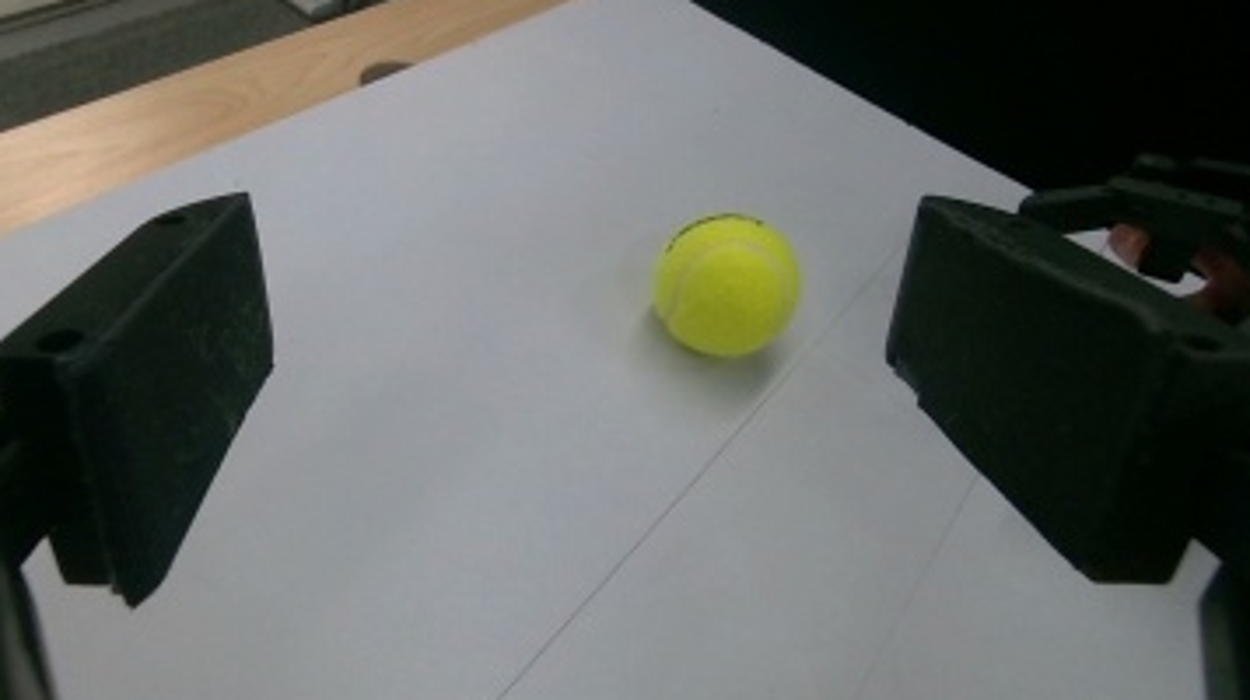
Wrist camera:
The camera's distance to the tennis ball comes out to 327 millimetres.
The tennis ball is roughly 63 millimetres across.
